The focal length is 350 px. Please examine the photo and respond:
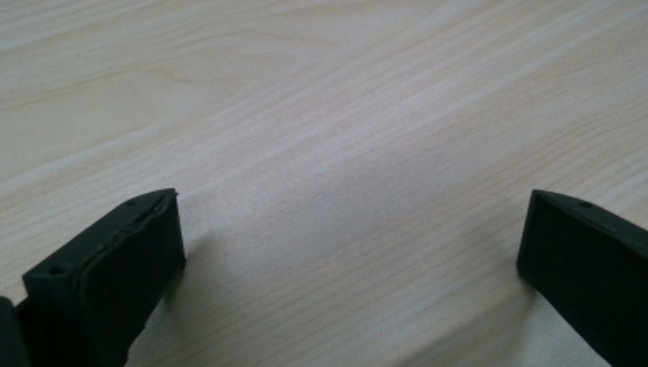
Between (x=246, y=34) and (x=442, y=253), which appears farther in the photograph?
(x=246, y=34)

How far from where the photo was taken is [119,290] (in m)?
0.063

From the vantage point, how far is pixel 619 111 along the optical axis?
0.398ft

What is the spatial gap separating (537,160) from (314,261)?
0.079m

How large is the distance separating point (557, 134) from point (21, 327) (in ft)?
0.478

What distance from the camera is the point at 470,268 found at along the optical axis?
0.319 feet

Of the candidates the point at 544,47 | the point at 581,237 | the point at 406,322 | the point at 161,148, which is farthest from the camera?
the point at 544,47

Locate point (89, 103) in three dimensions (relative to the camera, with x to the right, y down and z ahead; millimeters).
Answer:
(-83, -28, 121)

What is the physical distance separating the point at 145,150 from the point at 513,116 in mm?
124

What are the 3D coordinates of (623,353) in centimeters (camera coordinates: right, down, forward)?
(5.5, 3.1, 6.4)

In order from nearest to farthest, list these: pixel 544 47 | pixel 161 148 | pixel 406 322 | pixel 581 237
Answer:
pixel 581 237, pixel 406 322, pixel 161 148, pixel 544 47

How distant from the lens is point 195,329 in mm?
89

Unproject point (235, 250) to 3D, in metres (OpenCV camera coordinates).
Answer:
(-0.025, 0.019, 0.099)

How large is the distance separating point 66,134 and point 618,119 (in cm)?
18.7

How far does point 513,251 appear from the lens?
0.326ft

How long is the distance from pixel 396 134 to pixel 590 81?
0.077m

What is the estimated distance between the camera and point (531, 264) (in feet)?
0.274

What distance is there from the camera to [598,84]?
12.7 cm

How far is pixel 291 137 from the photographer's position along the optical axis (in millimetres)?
115

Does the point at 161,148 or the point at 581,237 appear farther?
the point at 161,148

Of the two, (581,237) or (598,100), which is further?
(598,100)

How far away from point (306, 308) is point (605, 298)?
0.211 ft

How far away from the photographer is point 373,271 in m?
0.096
